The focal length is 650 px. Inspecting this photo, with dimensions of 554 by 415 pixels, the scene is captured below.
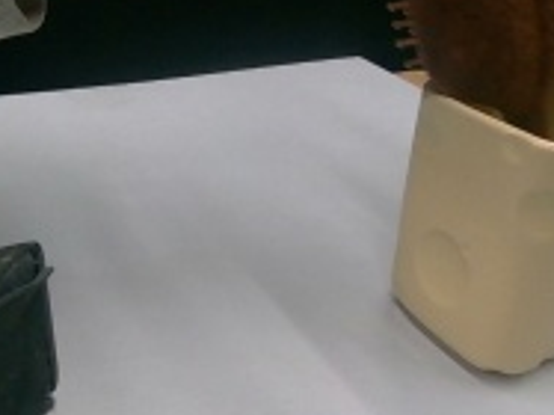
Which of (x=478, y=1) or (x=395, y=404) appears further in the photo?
(x=395, y=404)

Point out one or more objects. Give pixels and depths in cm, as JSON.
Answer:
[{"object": "cup", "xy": [522, 238], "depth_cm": 23.2}]

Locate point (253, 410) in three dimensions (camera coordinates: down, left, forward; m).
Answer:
(0.080, 0.009, 0.252)

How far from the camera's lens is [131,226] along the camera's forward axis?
0.366 metres

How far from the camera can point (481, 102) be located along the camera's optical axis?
0.839ft

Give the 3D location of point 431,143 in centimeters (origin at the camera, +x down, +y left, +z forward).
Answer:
(-2.6, -6.3, 26.0)

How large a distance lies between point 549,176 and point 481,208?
3.0 cm

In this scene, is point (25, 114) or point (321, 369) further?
point (25, 114)

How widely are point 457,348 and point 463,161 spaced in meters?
0.083

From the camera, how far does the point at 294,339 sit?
0.289 meters

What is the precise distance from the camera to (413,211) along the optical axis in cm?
27.9

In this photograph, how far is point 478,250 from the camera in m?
0.247

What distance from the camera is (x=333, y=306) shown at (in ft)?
1.021

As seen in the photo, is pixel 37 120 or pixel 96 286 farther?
pixel 37 120

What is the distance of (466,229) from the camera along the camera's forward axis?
0.821 feet

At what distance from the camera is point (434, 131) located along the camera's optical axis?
0.845ft

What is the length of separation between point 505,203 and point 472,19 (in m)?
0.069

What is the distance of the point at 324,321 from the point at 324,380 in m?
0.038
